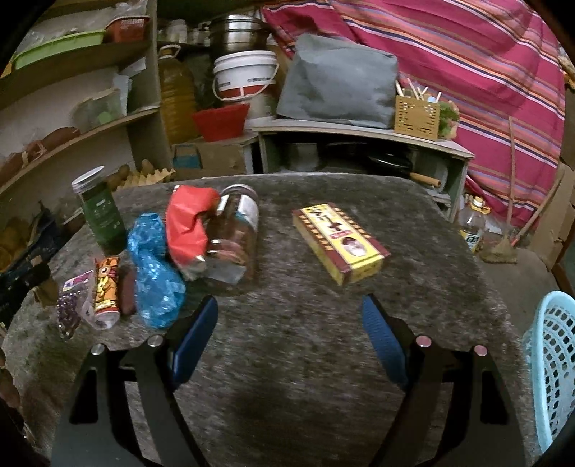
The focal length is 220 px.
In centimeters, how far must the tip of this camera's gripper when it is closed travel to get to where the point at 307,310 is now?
6.3

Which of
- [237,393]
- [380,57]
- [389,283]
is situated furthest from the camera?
[380,57]

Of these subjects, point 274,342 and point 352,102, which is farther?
point 352,102

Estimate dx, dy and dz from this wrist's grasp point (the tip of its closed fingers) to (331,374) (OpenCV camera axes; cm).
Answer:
(2.9, 6.3, 0.4)

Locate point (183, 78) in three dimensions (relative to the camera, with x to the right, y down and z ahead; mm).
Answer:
(-461, -686, 703)

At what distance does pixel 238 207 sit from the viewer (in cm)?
23.8

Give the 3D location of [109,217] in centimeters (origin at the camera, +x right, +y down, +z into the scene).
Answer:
(-25.6, -2.6, 23.9)

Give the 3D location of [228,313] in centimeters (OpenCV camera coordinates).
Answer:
(-5.3, 6.9, 18.3)

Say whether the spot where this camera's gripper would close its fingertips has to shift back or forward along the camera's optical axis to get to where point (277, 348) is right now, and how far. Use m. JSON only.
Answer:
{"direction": "forward", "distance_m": 0.025}

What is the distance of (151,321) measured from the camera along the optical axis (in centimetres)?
15.5

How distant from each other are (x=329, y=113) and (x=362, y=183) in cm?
49.8

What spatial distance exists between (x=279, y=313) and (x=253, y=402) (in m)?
0.081

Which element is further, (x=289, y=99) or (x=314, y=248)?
(x=289, y=99)

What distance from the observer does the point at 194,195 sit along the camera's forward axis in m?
0.193

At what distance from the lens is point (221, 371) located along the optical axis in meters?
0.138

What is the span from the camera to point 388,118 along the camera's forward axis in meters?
0.623

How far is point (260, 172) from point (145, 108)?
0.548 metres

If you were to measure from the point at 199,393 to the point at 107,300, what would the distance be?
0.140 metres

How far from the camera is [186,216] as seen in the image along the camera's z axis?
18.4 cm

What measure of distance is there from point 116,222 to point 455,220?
1.211m

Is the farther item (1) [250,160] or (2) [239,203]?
(1) [250,160]

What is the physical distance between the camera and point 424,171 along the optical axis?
2.268ft

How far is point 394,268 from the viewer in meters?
0.211

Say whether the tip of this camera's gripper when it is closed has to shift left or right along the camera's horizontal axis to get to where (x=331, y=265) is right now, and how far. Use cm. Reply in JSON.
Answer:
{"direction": "right", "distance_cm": 4.0}

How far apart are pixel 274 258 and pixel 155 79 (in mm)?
821

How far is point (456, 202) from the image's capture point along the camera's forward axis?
609mm

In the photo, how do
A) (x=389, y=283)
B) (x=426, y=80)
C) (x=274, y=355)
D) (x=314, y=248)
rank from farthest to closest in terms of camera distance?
(x=426, y=80) → (x=314, y=248) → (x=389, y=283) → (x=274, y=355)
